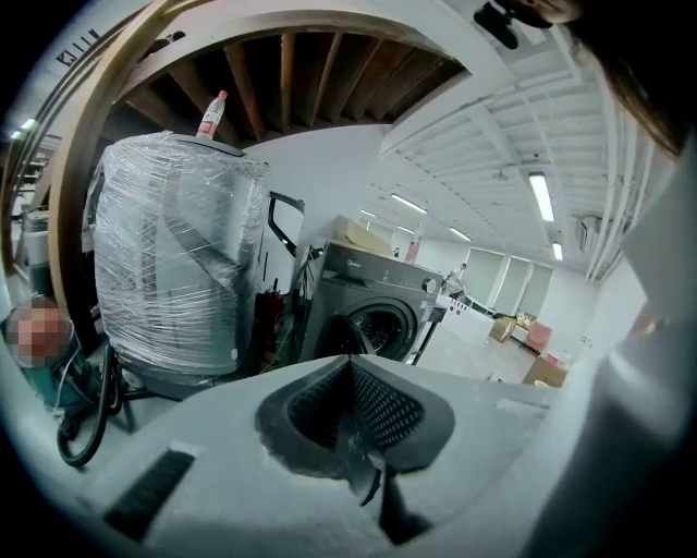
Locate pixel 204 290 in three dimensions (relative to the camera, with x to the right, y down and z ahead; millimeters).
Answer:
(-460, 51, 424)

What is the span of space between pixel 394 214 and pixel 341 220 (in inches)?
176.68

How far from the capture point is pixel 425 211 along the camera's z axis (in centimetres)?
410.9

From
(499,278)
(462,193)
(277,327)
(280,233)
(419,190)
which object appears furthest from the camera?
(499,278)

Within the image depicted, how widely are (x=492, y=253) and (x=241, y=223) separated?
277.38 inches

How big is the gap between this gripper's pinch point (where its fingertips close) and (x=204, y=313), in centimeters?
59.2

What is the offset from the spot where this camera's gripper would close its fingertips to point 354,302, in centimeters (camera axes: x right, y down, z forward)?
(1.3, 5.1, 50.0)

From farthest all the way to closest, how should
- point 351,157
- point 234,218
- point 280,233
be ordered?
point 351,157, point 280,233, point 234,218

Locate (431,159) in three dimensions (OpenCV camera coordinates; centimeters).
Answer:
(139.5, -193.6, 226.7)

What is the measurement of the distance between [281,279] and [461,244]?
21.748ft

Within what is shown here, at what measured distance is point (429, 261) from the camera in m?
6.381

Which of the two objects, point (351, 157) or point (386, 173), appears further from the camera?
point (386, 173)

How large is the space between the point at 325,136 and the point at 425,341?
8.007ft

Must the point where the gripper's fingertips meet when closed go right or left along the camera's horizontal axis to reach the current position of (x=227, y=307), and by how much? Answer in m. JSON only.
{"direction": "left", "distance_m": 0.431}

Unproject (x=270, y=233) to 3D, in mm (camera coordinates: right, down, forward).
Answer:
(-613, -321, 1203)

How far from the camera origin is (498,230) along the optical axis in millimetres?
3677

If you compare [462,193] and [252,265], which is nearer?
[252,265]

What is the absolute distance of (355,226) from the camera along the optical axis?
1.460m

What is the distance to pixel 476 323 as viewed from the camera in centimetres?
280.3

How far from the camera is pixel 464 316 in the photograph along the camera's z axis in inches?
120.41

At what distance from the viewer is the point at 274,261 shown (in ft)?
4.171

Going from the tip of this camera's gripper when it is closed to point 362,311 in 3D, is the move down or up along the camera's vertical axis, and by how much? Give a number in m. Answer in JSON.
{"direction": "down", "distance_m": 0.090}

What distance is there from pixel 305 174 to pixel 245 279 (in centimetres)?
151.2

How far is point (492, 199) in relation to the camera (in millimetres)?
2501

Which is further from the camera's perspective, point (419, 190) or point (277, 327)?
point (419, 190)

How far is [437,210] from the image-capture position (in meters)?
4.365

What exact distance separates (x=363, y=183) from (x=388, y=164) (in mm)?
1513
